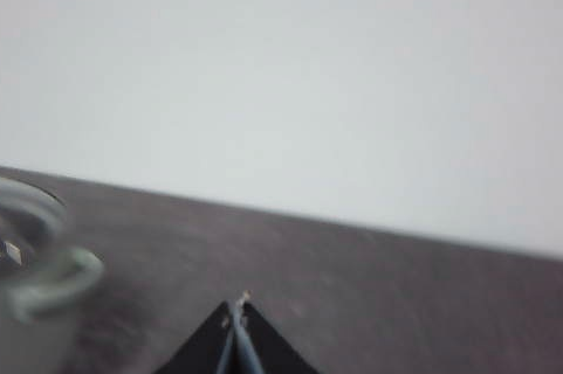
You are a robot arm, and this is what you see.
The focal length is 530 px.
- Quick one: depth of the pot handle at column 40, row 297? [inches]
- 14 inches.
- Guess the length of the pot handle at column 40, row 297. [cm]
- 7 centimeters.
